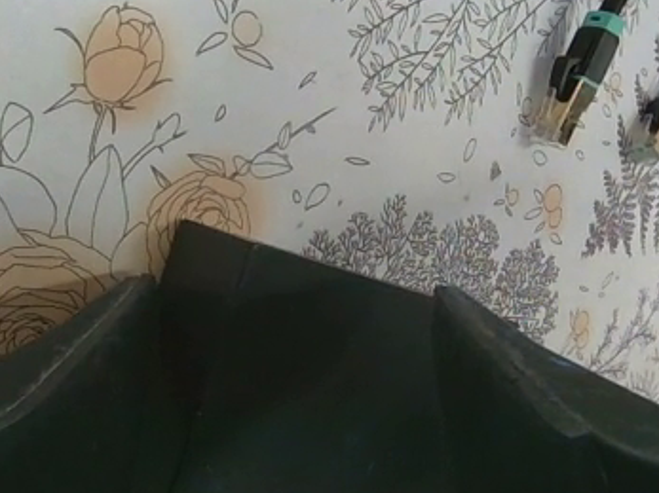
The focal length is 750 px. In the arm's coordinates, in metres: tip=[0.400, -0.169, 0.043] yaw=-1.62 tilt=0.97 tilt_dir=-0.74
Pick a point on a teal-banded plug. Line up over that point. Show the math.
Teal-banded plug: pixel (578, 71)
Spot straight below the gripper: (293, 299)
Error right in the image ≈ 0.120 m
Error up in the image ≈ 0.045 m
Image right, in the arm's axes = (cos(yaw), sin(yaw)) = (cos(-1.62), sin(-1.62)) = (-0.049, -0.999)
Image up, in the arm's axes = (-sin(yaw), cos(yaw)) = (0.999, -0.049)
Move = error right · image right + error up · image up = 0.120 · (-0.049, -0.999) + 0.045 · (0.999, -0.049) = (0.039, -0.122) m
New position = tip + move = (0.400, -0.169) + (0.039, -0.122) = (0.439, -0.291) m
Length of the move = √(0.039² + (-0.122)²) = 0.128 m
Lined up before the move (within 0.02 m)? 0.128 ≥ 0.02, so no
